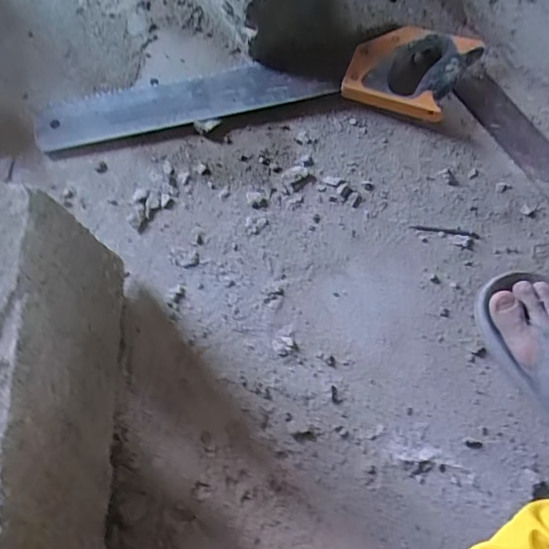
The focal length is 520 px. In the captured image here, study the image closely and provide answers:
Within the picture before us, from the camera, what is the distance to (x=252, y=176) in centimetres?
59.7

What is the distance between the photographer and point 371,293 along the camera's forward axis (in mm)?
563

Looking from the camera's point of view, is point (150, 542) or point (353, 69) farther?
point (353, 69)

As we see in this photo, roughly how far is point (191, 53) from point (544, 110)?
430mm

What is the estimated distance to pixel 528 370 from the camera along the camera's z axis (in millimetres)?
524

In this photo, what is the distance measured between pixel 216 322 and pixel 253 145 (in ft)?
0.689

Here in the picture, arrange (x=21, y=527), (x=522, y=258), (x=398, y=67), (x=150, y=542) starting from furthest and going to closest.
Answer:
(x=398, y=67)
(x=522, y=258)
(x=150, y=542)
(x=21, y=527)

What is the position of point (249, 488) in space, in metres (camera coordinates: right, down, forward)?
(-0.024, 0.212, 0.514)

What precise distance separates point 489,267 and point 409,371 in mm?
147

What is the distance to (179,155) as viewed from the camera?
60.5 centimetres

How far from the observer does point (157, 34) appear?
0.652m

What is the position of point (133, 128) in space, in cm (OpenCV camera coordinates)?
(-16.6, -17.3, 61.1)

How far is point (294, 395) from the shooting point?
53.7 cm

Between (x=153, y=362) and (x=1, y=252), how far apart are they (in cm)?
22.6

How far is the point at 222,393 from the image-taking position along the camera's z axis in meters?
0.538

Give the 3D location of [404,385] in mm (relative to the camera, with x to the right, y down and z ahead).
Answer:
(136, 116, 542)

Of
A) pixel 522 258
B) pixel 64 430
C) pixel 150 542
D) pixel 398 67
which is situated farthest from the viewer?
pixel 398 67

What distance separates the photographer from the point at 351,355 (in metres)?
0.549

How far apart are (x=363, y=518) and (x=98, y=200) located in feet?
1.450

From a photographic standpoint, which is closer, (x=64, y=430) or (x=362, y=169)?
(x=64, y=430)

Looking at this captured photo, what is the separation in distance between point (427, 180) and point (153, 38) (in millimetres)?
382

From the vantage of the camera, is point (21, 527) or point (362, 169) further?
point (362, 169)

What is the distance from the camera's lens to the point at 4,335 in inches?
13.42
